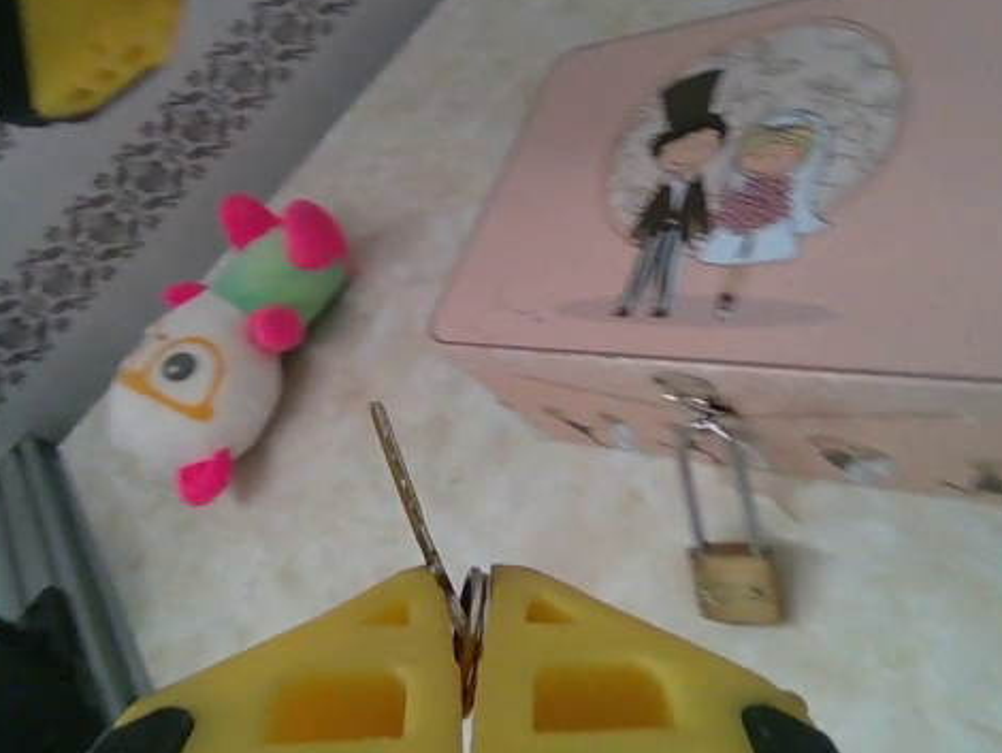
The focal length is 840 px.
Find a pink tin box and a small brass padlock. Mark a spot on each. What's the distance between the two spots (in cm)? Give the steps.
Pink tin box: pixel (843, 207), depth ≈ 27.4 cm
Small brass padlock: pixel (734, 570), depth ≈ 29.1 cm
Offset across the image ≈ 12.8 cm
Depth offset = 29.1 - 27.4 = 1.7 cm
Straight-line distance = sqrt(offset across the image^2 + depth offset^2) = sqrt(12.8^2 + 1.7^2) = 12.9 cm
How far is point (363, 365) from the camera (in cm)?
51.8
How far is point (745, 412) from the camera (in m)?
0.285
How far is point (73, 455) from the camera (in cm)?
67.0
